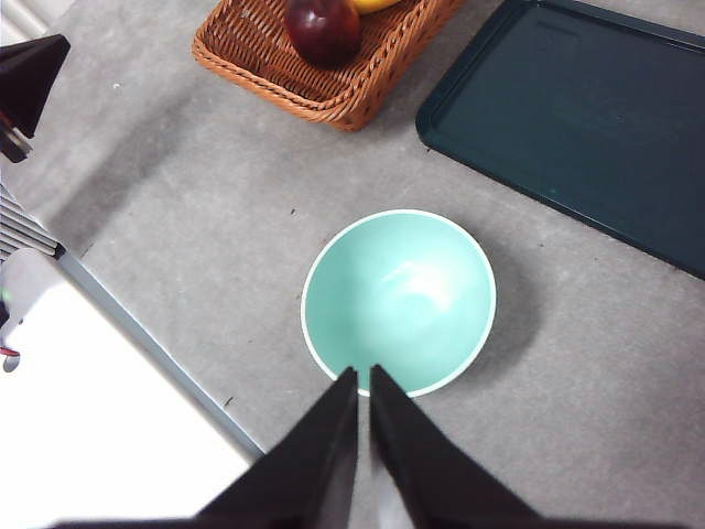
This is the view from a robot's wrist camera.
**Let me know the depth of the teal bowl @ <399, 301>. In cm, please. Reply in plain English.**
The estimated depth of the teal bowl @ <399, 301> from the camera is 35 centimeters.

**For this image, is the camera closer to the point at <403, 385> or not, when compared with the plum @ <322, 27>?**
yes

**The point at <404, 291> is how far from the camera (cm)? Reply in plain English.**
From the lens, the point at <404, 291> is about 35 centimeters away.

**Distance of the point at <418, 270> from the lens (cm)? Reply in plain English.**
The depth of the point at <418, 270> is 35 centimeters.

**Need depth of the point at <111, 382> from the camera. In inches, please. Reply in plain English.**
The point at <111, 382> has a depth from the camera of 16 inches.

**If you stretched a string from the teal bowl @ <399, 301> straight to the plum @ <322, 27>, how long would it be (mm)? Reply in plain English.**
distance from the teal bowl @ <399, 301> to the plum @ <322, 27> is roughly 229 millimeters

